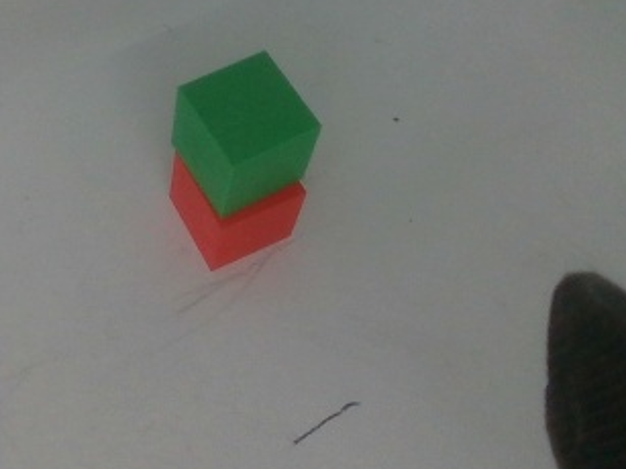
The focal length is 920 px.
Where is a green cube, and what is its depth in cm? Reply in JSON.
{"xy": [247, 127], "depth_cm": 43.7}
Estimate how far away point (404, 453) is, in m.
0.457
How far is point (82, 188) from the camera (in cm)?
52.4
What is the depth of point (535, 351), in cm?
49.4
